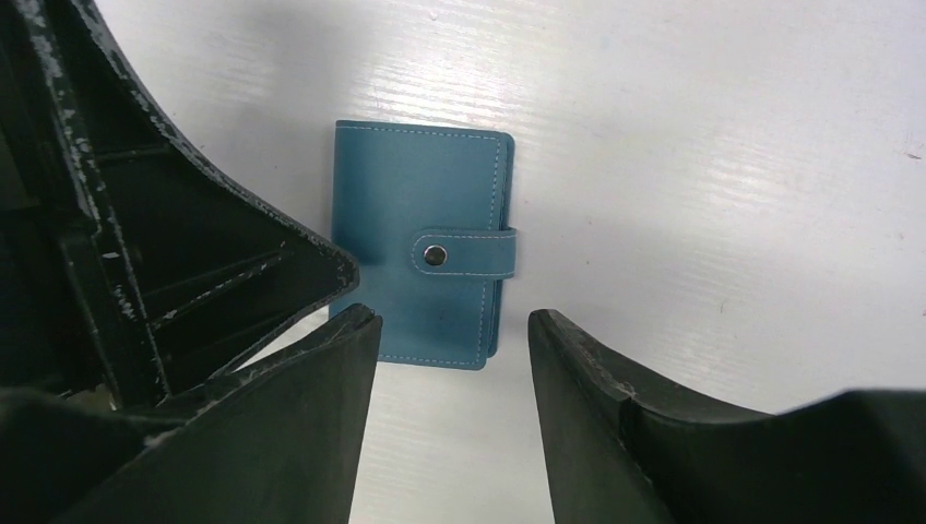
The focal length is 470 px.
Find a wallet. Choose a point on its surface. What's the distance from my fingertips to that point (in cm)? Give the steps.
Where the fingertips would meet: pixel (451, 318), depth: about 14.9 cm
Wallet: pixel (423, 177), depth: about 20.2 cm
Forward = object depth - fingertip depth = 20.2 - 14.9 = 5.3 cm
Right of the fingertips: about -1.3 cm
Down from the fingertips: about -5.4 cm
Total distance = sqrt(forward^2 + right^2 + down^2) = sqrt(5.3^2 + (-1.3)^2 + (-5.4)^2) = 7.7 cm
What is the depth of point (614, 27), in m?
0.205
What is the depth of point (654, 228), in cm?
21.8
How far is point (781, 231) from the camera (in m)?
0.216
